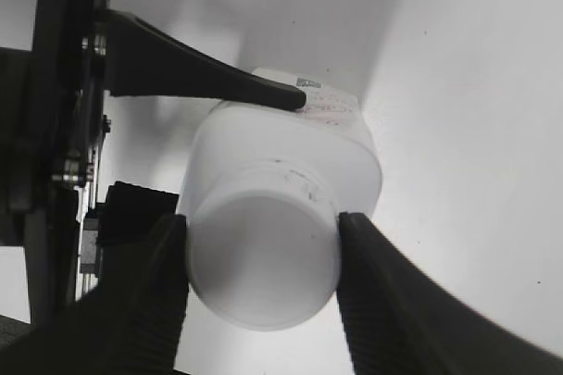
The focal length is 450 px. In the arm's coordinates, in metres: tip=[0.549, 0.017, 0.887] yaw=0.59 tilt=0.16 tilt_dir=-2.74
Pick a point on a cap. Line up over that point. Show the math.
Cap: pixel (262, 258)
Where the gripper would land: (264, 248)
Offset right in the picture ≈ 0.002 m
Offset up in the picture ≈ 0.008 m, ignoring height (the point only appears below the landing spot because of the viewpoint)
Picture right, in the arm's axes = (cos(yaw), sin(yaw)) = (cos(0.59), sin(0.59)) = (0.831, 0.556)
Picture up, in the arm's axes = (-sin(yaw), cos(yaw)) = (-0.556, 0.831)
Move = offset right × picture right + offset up × picture up = 0.002 × (0.831, 0.556) + 0.008 × (-0.556, 0.831) = (-0.003, 0.008) m
New position = tip + move = (0.549, 0.017) + (-0.003, 0.008) = (0.546, 0.025) m
Distance to move = √((-0.003)² + 0.008²) = 0.009 m
Already lined up (within 0.02 m)? 0.009 < 0.02, so yes
